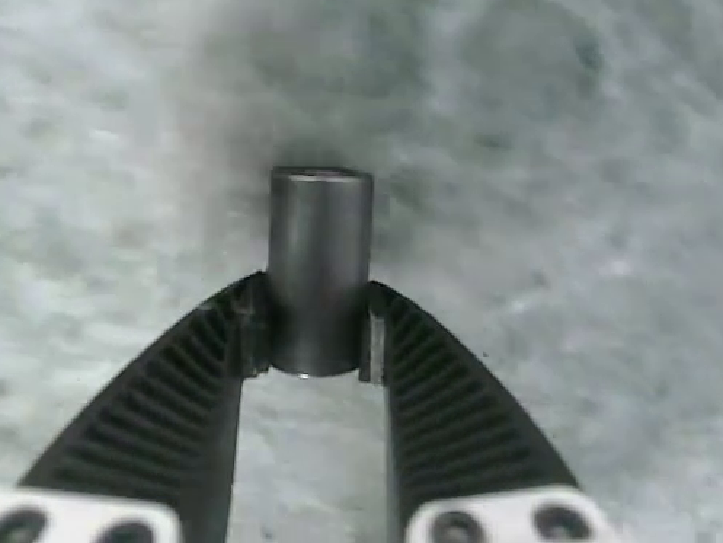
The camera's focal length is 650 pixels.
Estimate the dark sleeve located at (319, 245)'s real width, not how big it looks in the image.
0.7 inches
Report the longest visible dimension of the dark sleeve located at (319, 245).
1.4 inches
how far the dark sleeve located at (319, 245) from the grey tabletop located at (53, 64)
2.4 inches
